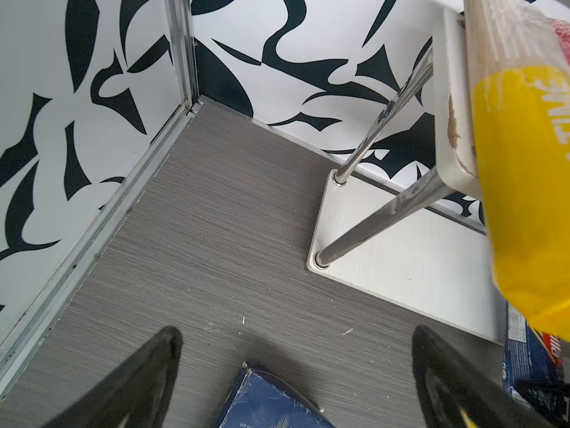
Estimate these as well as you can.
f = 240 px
- camera-to-yellow bag @ [541, 186] distance: 0.11 metres
- camera-to-point [494, 156] distance: 0.13 metres
- camera-to-point [550, 92] distance: 0.13 metres
- camera-to-point [211, 269] distance: 0.42 metres
